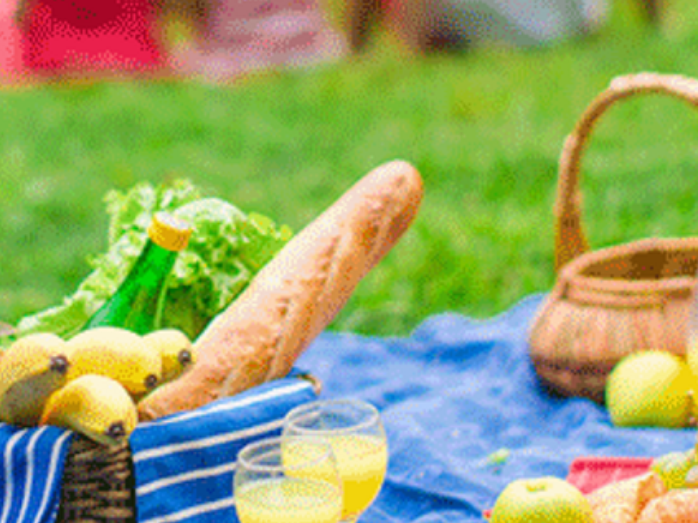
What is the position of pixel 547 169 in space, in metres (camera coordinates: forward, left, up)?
(5.82, -0.61, 0.29)

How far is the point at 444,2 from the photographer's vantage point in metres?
7.40

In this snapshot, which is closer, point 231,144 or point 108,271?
point 108,271

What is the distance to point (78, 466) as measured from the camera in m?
2.96

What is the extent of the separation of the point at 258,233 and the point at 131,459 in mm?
630

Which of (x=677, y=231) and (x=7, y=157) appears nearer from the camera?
(x=677, y=231)

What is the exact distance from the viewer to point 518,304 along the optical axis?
446 centimetres

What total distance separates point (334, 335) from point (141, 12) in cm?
330

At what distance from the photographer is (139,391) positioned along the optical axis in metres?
3.12

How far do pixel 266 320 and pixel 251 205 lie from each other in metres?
2.32

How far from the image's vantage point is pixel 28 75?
7.42 metres

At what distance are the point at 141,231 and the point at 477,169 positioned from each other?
247 centimetres

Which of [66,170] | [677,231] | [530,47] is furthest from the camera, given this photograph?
[530,47]

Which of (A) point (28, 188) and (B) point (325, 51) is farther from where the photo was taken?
(B) point (325, 51)

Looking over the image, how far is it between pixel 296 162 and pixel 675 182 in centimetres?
123

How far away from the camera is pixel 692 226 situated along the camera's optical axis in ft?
16.7

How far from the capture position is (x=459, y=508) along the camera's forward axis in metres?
3.43

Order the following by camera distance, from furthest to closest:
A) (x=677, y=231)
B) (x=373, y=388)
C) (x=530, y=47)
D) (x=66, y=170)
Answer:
(x=530, y=47)
(x=66, y=170)
(x=677, y=231)
(x=373, y=388)

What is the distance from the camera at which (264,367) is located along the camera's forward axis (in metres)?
3.21

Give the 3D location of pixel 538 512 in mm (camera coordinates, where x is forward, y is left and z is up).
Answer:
(3053, -304, -402)

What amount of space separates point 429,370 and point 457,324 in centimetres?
26

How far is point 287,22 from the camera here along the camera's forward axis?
24.2ft

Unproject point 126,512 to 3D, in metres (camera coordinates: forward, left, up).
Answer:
(3.02, 0.36, -0.40)
